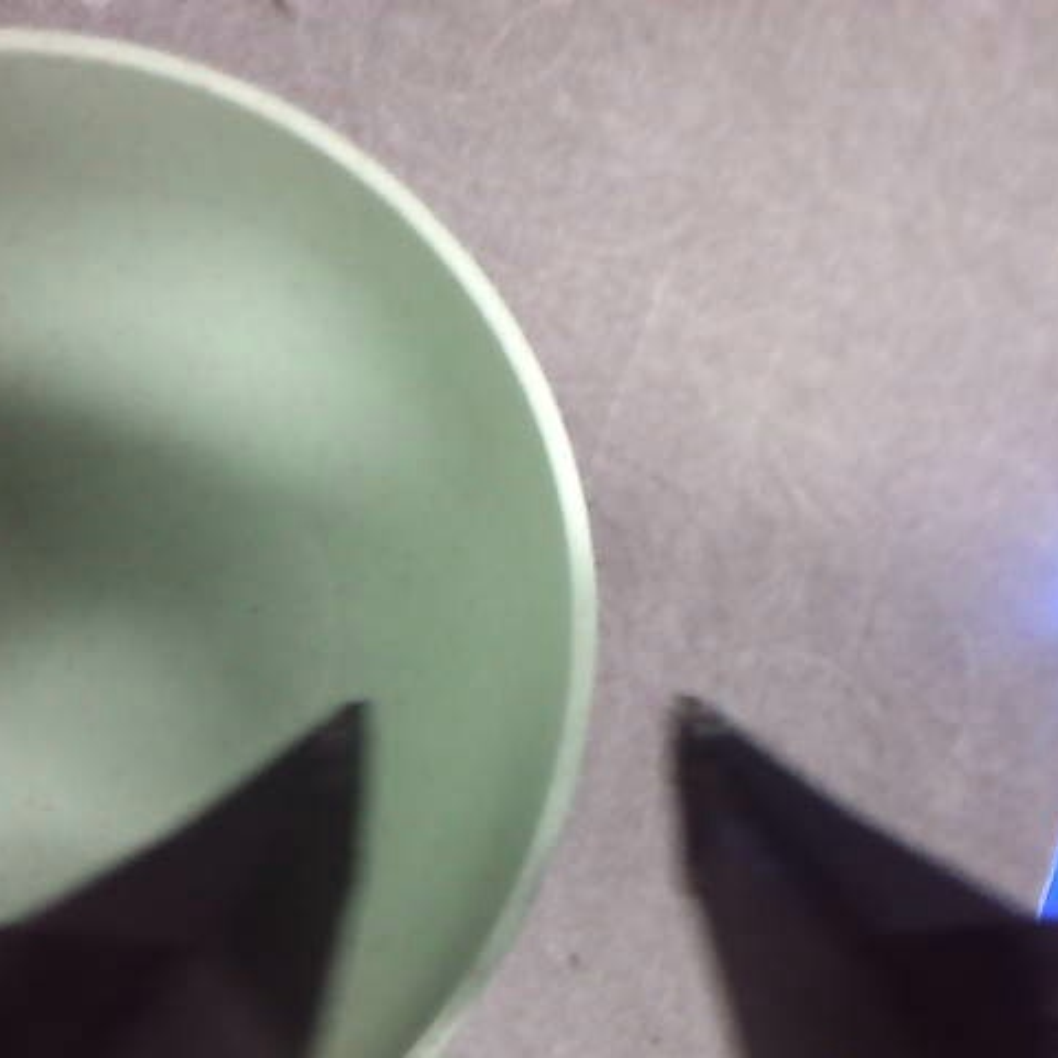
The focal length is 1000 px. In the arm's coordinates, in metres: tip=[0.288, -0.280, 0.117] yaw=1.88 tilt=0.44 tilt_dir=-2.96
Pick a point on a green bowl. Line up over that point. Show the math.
Green bowl: at (188, 461)
Spot straight below the gripper: (510, 708)
Error right in the image ≈ -0.066 m
Error up in the image ≈ 0.049 m
Image right, in the arm's axes = (cos(yaw), sin(yaw)) = (cos(1.88), sin(1.88)) = (-0.304, 0.953)
Image up, in the arm's axes = (-sin(yaw), cos(yaw)) = (-0.953, -0.304)
Move = error right × image right + error up × image up = -0.066 × (-0.304, 0.953) + 0.049 × (-0.953, -0.304) = (-0.027, -0.078) m
New position = tip + move = (0.288, -0.280) + (-0.027, -0.078) = (0.261, -0.358) m
Distance to move = √((-0.027)² + (-0.078)²) = 0.083 m
Lined up before the move (within 0.02 m)? 0.083 ≥ 0.02, so no
